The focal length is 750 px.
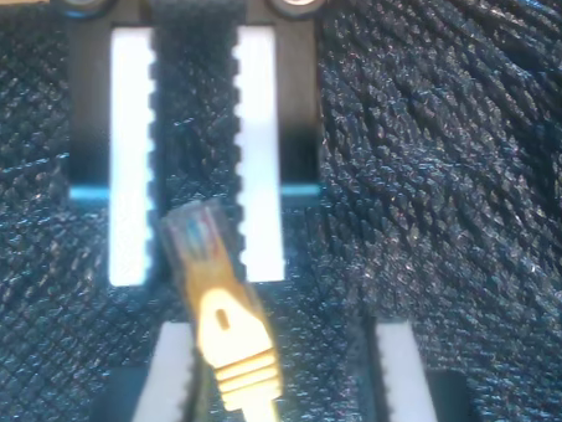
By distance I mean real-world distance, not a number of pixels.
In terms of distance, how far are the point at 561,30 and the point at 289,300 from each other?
24.2 cm

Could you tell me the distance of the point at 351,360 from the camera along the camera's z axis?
0.437 meters

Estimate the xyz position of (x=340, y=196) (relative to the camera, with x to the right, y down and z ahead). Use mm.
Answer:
(36, -9, 452)

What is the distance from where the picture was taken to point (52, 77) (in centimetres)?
46.0

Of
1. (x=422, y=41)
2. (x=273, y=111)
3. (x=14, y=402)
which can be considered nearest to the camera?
(x=273, y=111)

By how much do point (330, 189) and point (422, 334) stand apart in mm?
100

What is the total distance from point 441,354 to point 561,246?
9.7 cm

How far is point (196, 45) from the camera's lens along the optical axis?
18.34 inches

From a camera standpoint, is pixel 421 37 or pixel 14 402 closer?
pixel 14 402

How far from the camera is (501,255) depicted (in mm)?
447

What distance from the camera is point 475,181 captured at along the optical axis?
1.490 ft

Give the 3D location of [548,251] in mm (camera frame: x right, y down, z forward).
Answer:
(159, 24, 448)

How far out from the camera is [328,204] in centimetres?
45.1

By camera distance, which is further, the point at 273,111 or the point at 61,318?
the point at 61,318

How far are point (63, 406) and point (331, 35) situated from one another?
1.057ft

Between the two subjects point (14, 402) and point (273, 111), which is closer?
point (273, 111)

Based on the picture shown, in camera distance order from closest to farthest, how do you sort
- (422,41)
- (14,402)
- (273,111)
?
(273,111)
(14,402)
(422,41)

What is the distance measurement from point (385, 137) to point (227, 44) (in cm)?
11.3

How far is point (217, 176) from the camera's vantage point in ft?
1.483

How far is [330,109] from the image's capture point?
1.508ft

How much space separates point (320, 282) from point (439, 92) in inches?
5.45

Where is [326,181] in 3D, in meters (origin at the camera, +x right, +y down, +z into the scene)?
(0.028, -0.018, 0.453)

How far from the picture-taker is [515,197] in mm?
453
